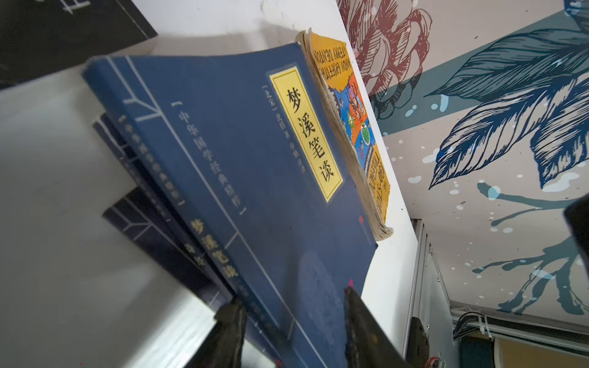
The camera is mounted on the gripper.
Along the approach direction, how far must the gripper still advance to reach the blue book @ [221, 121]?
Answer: 36 mm
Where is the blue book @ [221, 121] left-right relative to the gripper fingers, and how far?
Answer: left: 34 mm
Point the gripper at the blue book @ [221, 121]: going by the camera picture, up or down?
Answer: up
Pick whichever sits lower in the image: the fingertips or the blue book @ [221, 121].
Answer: the fingertips
